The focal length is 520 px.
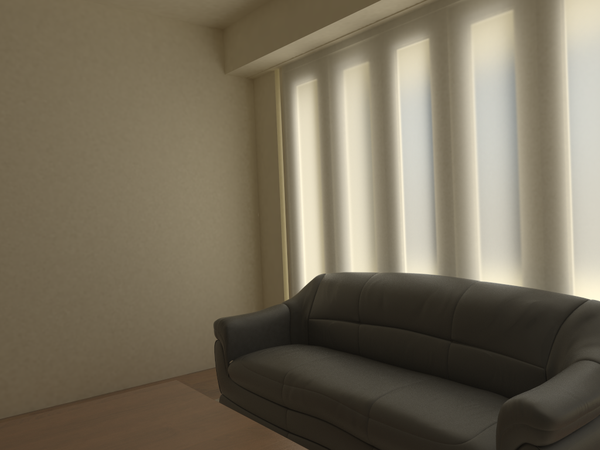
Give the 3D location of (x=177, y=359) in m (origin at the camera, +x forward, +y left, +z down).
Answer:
(4.37, 1.03, 1.13)

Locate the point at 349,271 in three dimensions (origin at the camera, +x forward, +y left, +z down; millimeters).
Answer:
(3914, -373, 351)

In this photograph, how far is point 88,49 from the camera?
3.95 meters

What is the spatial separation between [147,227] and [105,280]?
0.53m

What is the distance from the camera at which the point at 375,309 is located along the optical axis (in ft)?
10.3

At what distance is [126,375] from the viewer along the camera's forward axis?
4100mm

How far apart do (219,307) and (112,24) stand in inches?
97.6

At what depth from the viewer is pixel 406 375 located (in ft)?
8.76

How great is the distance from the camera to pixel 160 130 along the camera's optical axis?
4.30 metres

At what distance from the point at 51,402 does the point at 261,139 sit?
2733 mm

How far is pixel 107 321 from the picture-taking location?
4016 mm

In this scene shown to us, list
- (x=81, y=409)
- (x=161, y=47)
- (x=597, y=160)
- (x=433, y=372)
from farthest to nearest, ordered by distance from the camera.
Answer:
(x=161, y=47) > (x=433, y=372) > (x=597, y=160) > (x=81, y=409)

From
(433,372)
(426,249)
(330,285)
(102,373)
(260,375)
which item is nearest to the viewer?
(433,372)

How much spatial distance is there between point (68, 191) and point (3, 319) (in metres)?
0.99

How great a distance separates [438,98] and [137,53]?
8.04ft

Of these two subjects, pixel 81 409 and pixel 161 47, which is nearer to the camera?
pixel 81 409

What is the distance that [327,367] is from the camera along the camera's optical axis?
285 centimetres

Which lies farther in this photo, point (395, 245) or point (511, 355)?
point (395, 245)

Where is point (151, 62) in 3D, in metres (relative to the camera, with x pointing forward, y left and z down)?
(4.25, 1.22, -1.33)

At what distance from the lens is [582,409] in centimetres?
181

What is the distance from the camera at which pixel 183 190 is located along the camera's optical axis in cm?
442

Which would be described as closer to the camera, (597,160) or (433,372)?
(597,160)

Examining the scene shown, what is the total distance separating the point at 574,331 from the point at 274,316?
6.32ft
